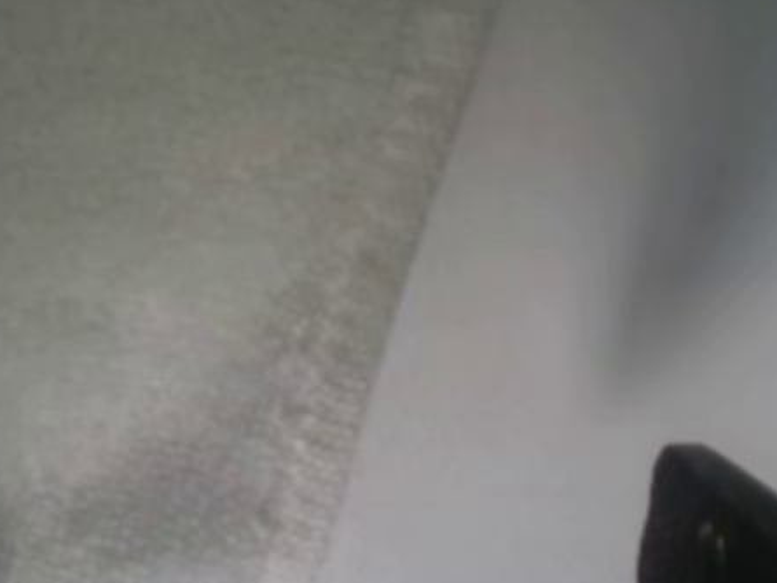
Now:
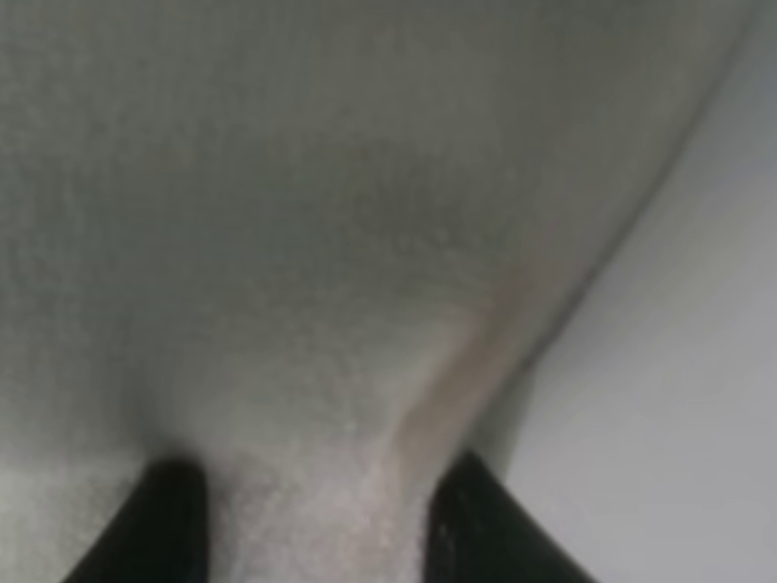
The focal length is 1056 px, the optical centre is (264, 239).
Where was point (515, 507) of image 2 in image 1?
on the gripper
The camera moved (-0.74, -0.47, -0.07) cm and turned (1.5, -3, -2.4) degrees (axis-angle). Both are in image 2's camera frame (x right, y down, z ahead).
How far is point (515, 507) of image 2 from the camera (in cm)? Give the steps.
Same point in image 1: it moves with the camera, so can't triangulate
Depth by eye ≈ 10.3 cm
